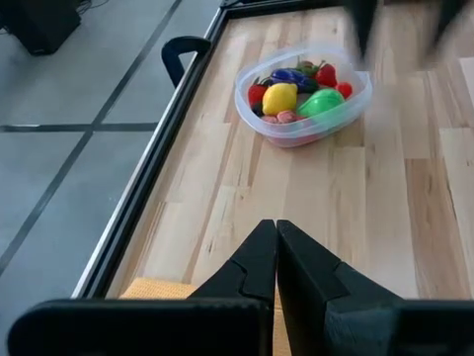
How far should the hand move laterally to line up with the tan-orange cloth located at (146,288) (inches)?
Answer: left by 4.8
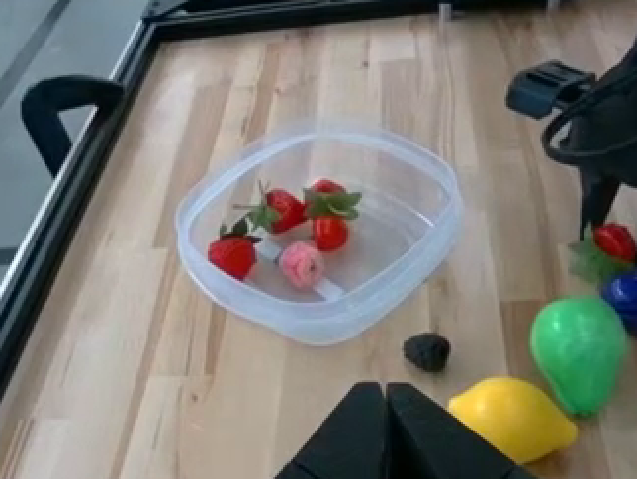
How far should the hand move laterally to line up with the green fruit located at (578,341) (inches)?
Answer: right by 4.5
